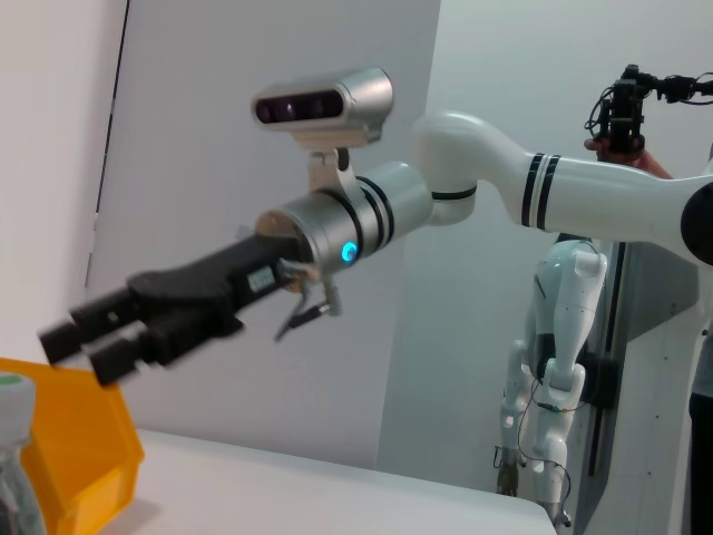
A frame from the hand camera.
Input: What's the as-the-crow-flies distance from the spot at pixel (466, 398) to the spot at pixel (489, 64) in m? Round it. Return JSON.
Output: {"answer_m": 1.3}
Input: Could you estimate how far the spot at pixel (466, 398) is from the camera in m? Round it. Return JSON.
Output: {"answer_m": 2.7}
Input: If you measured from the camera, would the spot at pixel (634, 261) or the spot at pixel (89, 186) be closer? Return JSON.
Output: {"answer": "spot at pixel (89, 186)"}
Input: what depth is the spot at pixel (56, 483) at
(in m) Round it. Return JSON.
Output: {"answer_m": 0.4}
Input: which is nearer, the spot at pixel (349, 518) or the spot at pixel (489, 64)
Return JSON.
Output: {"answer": "spot at pixel (349, 518)"}
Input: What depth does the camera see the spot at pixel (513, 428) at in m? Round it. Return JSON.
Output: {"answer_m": 2.4}
